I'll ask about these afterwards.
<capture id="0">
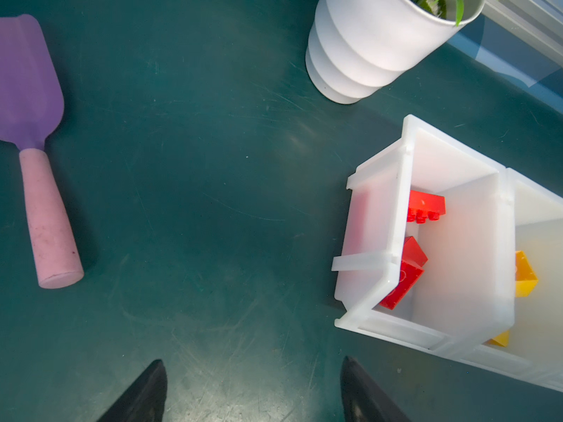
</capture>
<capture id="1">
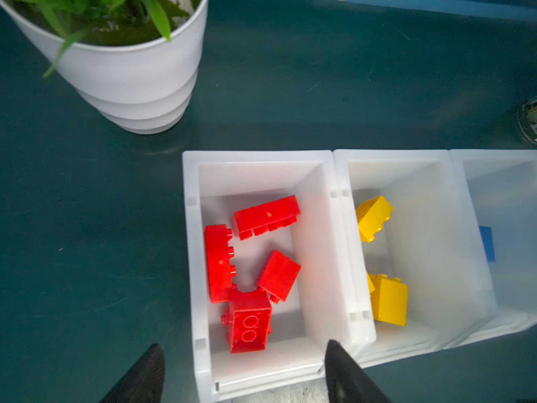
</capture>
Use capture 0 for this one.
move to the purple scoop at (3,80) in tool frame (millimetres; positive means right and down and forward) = -192, -103, +156
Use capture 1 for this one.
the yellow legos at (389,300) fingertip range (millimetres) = 193
